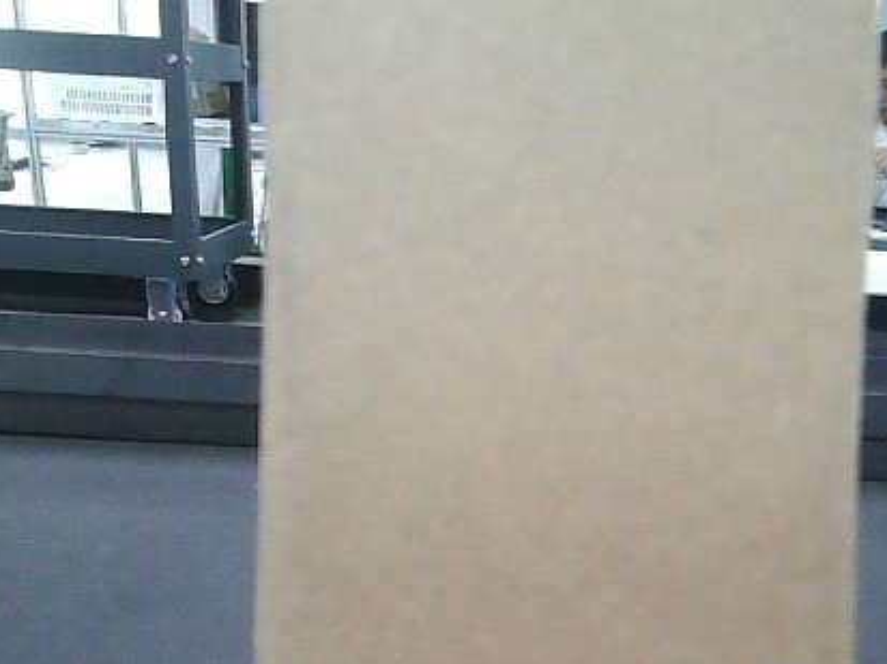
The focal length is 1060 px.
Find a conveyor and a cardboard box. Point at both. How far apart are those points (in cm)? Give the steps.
Conveyor: pixel (20, 624), depth ≈ 65.4 cm
Cardboard box: pixel (555, 430), depth ≈ 8.8 cm
Offset across the image ≈ 32.7 cm
Depth offset = 65.4 - 8.8 = 56.6 cm
Straight-line distance = sqrt(offset across the image^2 + depth offset^2) = sqrt(32.7^2 + 56.6^2) = 65.4 cm
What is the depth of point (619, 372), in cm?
8.7
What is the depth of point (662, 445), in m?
0.087
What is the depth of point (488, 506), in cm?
8.8
